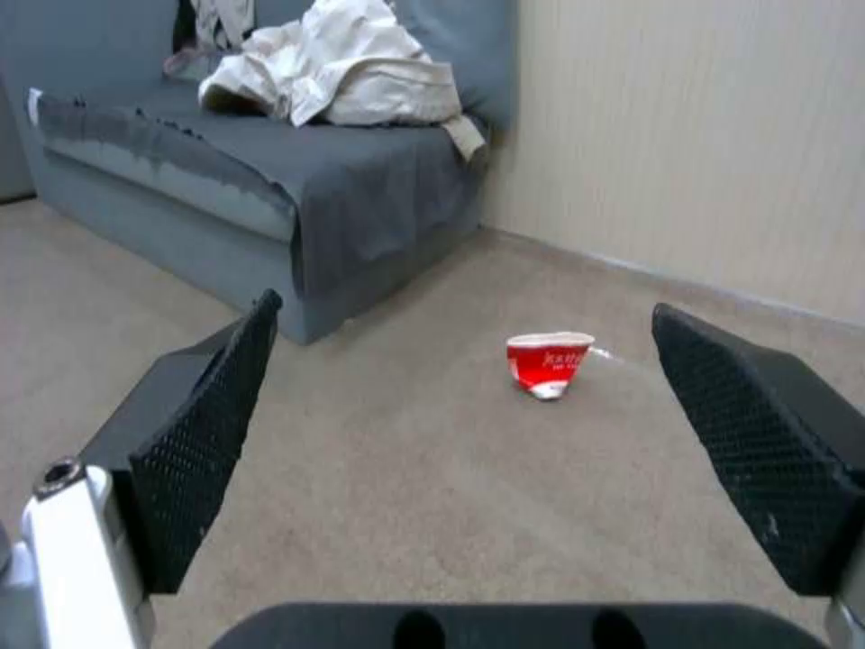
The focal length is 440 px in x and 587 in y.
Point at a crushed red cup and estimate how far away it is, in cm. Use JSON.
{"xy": [547, 362], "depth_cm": 77.7}
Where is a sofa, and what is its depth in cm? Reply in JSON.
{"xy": [269, 180], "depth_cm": 76.5}
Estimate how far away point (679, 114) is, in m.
1.08
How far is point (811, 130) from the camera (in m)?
0.96
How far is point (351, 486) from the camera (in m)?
0.64
